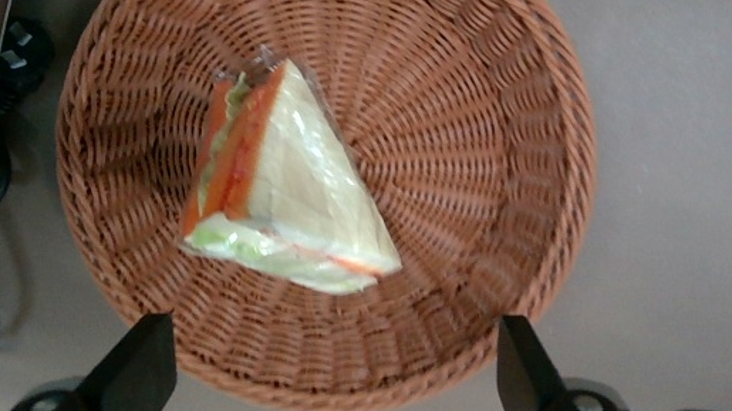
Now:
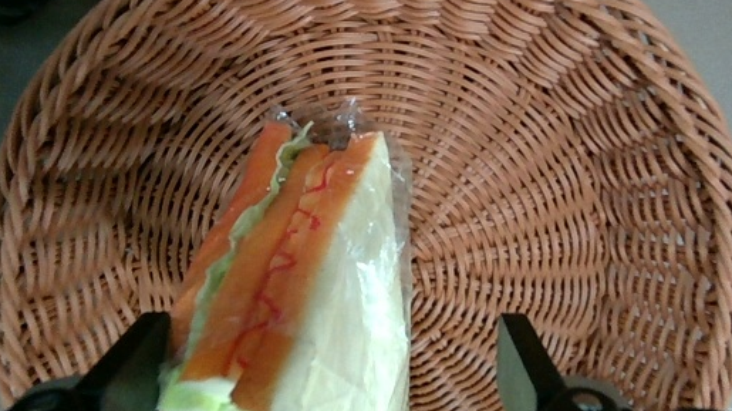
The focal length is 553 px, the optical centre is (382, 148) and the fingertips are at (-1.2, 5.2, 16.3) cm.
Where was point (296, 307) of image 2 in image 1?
[252, 165]
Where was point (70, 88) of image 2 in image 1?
[81, 108]
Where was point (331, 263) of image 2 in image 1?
[270, 139]
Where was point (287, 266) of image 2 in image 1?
[245, 152]
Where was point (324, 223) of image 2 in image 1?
[261, 122]
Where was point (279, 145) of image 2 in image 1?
[225, 94]
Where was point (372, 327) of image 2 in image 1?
[324, 180]
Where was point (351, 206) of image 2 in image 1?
[276, 106]
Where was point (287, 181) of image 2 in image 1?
[238, 113]
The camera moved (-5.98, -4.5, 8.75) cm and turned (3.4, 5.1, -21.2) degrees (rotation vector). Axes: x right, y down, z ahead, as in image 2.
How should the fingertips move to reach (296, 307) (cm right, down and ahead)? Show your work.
In image 1: (252, 165)
Lens distortion: small
With the camera's turn undone = (252, 165) rotated by (-3.4, -5.1, 21.2) degrees = (196, 139)
Parallax in y = 139 - 307 = -168 px
Pixels from centre = 139 - 148 = -9 px
Depth = (focal length * move down - pixels from centre * move ahead) / parallax = (553 * (-4.5) - (-9) * 8.75) / (-168) = (-2488.5 - (-78.75)) / (-168) = -2409.75 / (-168) = 14.3 cm
Right of the camera = (x - centre x) * depth / focal length = (296 - 382) * 14.3 / 553 = -2.2 cm
Down from the camera = (y - centre y) * depth / focal length = (307 - 148) * 14.3 / 553 = 4.1 cm
From the fingertips = (right, down, depth) - fingertips = (-2.2, 4.1, 14.3) - (-1.2, 5.2, 16.3) = (-1.0, -1.1, -2.0) cm
Between the fingers? maybe
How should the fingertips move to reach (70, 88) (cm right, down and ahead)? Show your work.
In image 1: (81, 108)
Lens distortion: small
With the camera's turn undone = (81, 108) rotated by (-3.4, -5.1, 21.2) degrees = (49, 19)
Parallax in y = 19 - 88 = -69 px
Pixels from centre = 19 - 148 = -129 px
Depth = (focal length * move down - pixels from centre * move ahead) / parallax = (553 * (-4.5) - (-129) * 8.75) / (-69) = (-2488.5 - (-1128.75)) / (-69) = -1359.75 / (-69) = 19.7 cm
Right of the camera = (x - centre x) * depth / focal length = (70 - 382) * 19.7 / 553 = -11.1 cm
Down from the camera = (y - centre y) * depth / focal length = (88 - 148) * 19.7 / 553 = -2.1 cm
From the fingertips = (right, down, depth) - fingertips = (-11.1, -2.1, 19.7) - (-1.2, 5.2, 16.3) = (-9.9, -7.3, 3.4) cm
Between the fingers? no
